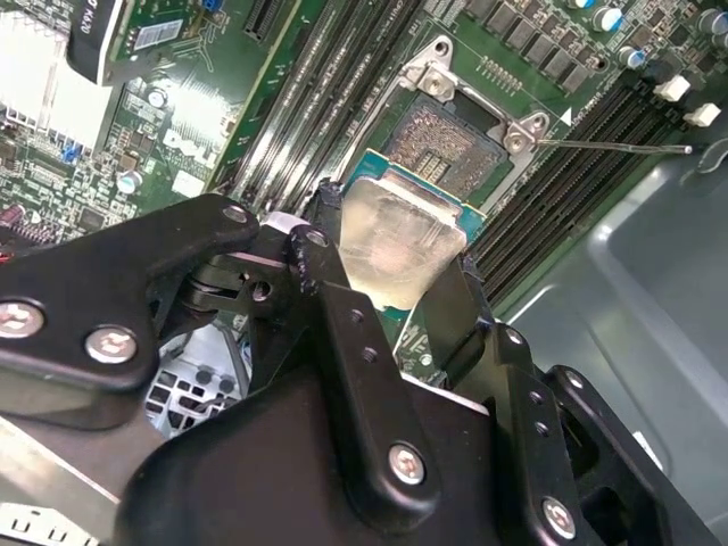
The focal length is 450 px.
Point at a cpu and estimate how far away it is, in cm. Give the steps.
Pixel: (402, 233)
Edge pixels: (341, 209), (444, 268)
Size in the image = sqrt((444 - 341)**2 + (268 - 209)**2) = 119 px
Physical size ~ 4.0 cm
Distance = focal length * physical size / size in the image = 450 * 4.0 / 119 = 15.1 cm
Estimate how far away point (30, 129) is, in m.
0.204
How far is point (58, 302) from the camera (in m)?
0.061
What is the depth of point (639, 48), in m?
0.186
